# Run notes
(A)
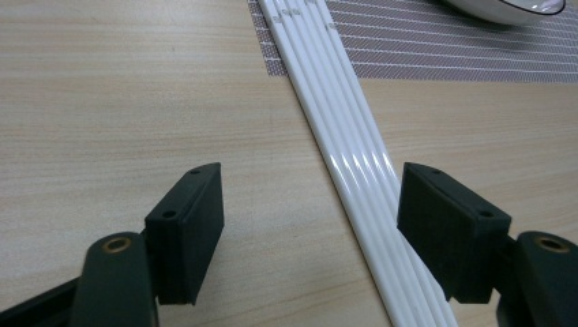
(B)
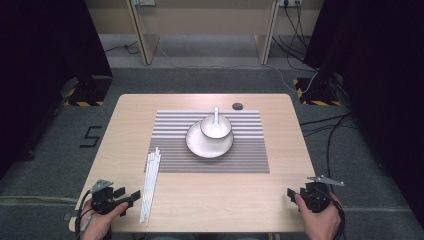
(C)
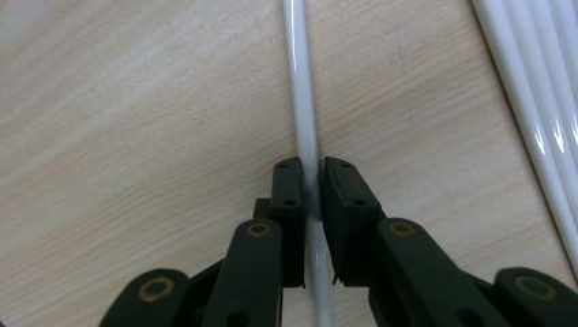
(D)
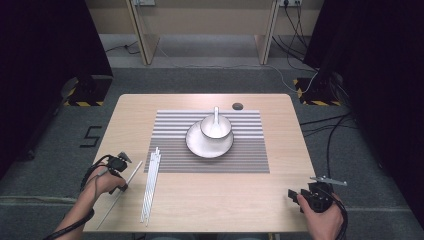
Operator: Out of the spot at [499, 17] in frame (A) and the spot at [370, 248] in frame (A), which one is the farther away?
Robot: The spot at [499, 17] in frame (A) is farther.
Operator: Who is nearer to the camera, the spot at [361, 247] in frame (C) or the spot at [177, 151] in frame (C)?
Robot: The nearer one is the spot at [361, 247] in frame (C).
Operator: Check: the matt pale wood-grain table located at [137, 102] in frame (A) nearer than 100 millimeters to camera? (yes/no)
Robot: no
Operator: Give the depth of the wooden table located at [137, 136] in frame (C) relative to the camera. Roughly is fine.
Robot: Somewhere near 105 millimeters.
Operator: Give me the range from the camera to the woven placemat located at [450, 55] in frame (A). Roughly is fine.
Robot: That's 233 millimeters.
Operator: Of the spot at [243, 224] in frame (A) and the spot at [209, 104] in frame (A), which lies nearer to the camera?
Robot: The spot at [243, 224] in frame (A), I think.
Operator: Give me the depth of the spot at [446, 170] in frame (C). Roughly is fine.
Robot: The spot at [446, 170] in frame (C) sits about 108 millimeters away.
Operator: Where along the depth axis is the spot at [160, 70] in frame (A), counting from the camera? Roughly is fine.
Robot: I'd say 144 millimeters.
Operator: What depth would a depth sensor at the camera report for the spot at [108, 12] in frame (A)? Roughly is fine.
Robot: It's about 152 millimeters away.
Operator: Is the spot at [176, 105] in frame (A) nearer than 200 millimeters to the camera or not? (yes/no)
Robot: yes
